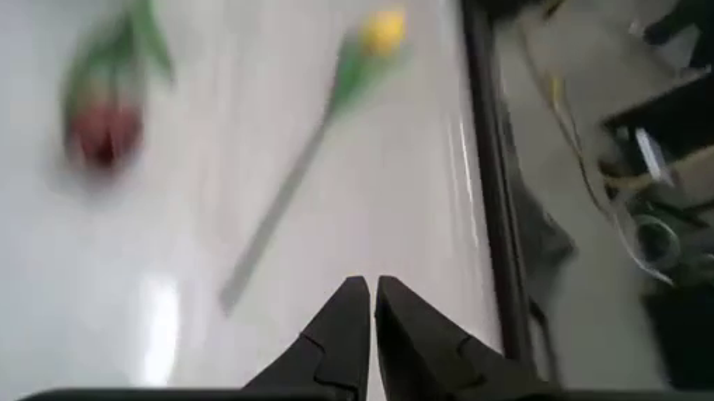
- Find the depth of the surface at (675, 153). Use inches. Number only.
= 120.2
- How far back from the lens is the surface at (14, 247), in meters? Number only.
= 0.207
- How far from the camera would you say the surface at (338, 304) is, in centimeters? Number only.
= 8.6
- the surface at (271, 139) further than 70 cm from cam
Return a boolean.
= false
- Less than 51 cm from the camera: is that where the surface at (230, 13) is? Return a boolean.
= true
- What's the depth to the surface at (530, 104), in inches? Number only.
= 103.8
